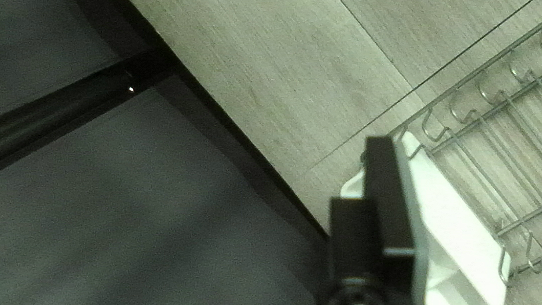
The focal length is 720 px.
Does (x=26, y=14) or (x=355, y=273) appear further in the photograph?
(x=26, y=14)

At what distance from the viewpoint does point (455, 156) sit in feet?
1.948

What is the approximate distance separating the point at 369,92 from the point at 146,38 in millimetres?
223

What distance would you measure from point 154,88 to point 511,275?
0.389 m

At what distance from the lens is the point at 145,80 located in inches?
28.95

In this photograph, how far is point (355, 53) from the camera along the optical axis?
59.7cm

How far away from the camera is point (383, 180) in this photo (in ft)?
0.415

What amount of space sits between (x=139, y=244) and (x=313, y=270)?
0.607 ft

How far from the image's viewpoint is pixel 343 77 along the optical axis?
24.01 inches

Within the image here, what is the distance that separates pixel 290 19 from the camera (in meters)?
0.610

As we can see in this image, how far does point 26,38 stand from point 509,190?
448 millimetres

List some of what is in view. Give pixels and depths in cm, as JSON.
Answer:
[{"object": "white holder", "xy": [447, 250], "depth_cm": 51.6}]

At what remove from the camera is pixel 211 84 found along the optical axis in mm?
667

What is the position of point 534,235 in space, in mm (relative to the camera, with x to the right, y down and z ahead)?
(221, 70, 589)

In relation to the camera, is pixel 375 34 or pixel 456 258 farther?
pixel 375 34

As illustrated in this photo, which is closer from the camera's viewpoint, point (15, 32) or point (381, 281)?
point (381, 281)

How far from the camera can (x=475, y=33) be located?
55.0cm

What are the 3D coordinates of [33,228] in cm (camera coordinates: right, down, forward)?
(-17.8, 5.7, 55.2)
